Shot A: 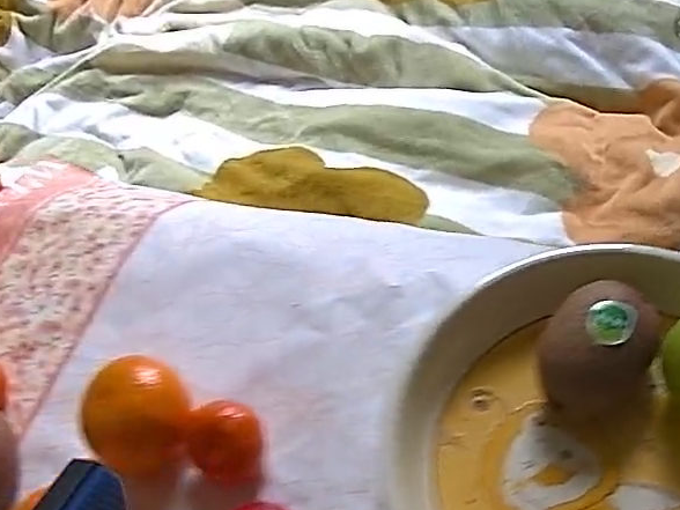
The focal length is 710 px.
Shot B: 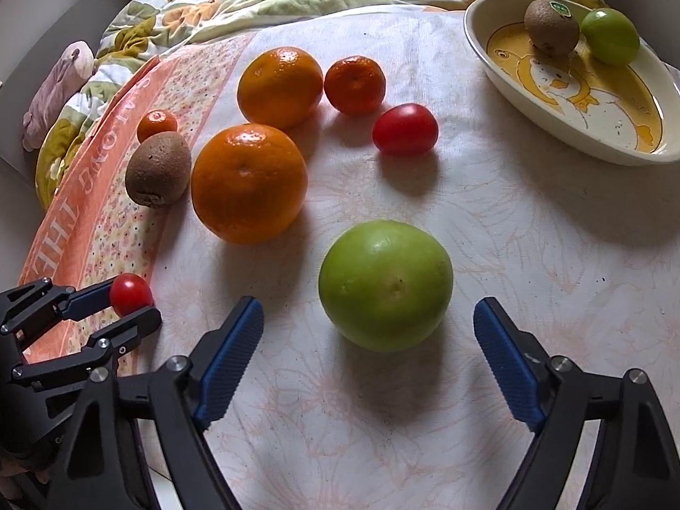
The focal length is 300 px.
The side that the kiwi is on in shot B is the left.
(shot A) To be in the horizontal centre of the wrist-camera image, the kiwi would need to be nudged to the left.
